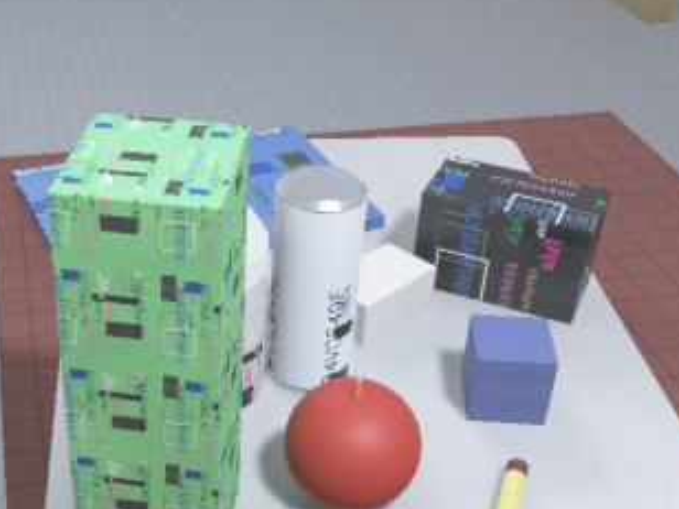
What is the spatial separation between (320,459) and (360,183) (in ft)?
0.542

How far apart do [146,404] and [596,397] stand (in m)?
0.332

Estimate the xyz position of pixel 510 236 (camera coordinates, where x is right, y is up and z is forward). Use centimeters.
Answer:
(11.3, 1.1, 77.0)

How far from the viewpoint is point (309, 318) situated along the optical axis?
2.198ft

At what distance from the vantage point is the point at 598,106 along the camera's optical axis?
281.3 centimetres

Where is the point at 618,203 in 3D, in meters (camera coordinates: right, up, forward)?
(0.221, 0.039, 0.939)

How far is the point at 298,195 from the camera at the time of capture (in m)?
0.639

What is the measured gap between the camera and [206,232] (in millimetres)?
449

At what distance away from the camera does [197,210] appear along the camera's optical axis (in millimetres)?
444

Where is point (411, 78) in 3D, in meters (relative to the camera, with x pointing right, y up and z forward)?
(0.175, 0.439, 2.900)

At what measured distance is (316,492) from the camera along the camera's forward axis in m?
0.589

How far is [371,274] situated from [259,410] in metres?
0.135

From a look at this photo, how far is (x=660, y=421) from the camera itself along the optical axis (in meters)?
0.704

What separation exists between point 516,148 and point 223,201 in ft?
1.978

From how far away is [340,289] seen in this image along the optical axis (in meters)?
0.665

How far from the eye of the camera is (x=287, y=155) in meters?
0.954
